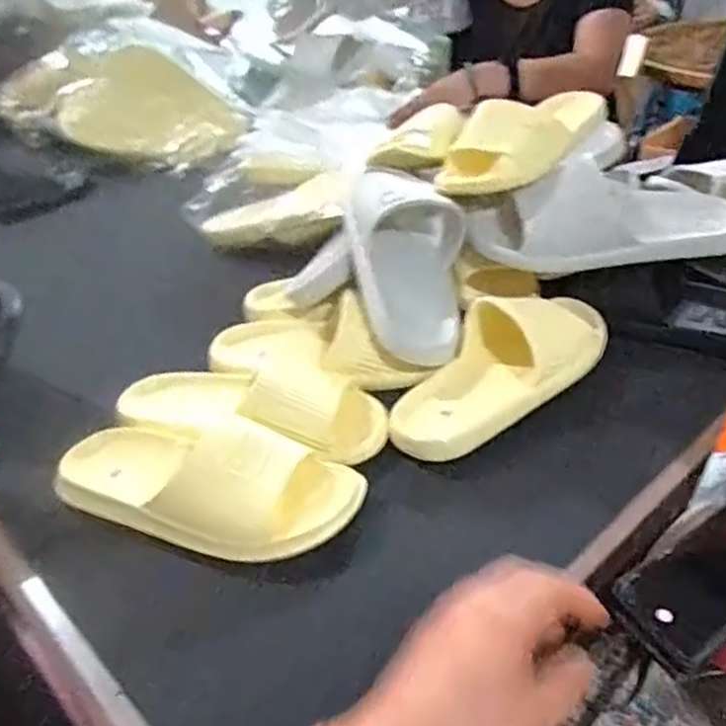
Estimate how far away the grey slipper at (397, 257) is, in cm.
71.7
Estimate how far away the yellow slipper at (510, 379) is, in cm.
65.2
